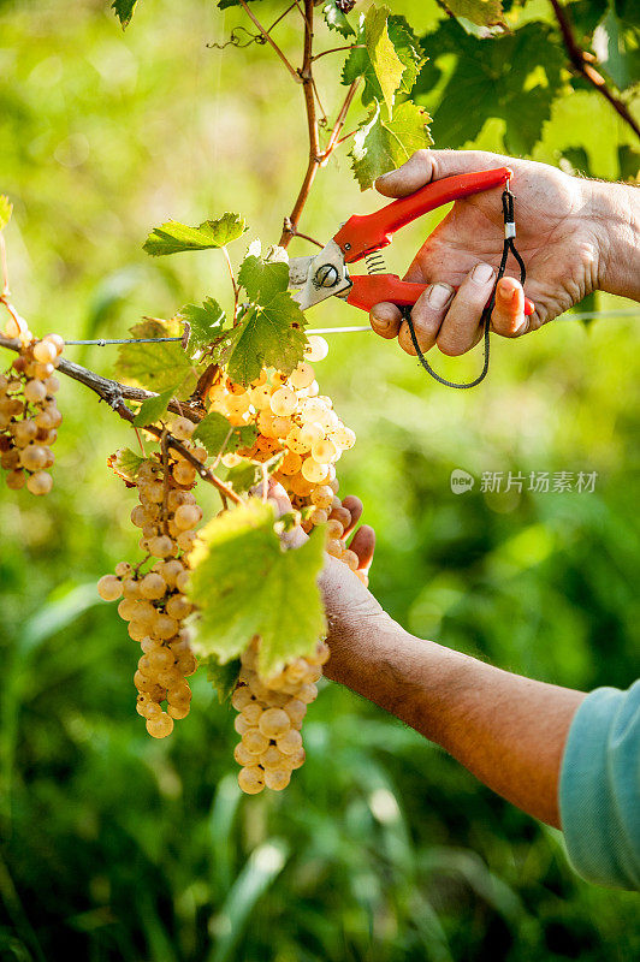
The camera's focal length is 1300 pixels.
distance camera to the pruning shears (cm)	90.0
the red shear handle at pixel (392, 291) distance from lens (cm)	92.4
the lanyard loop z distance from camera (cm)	93.2
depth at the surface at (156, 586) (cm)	72.0
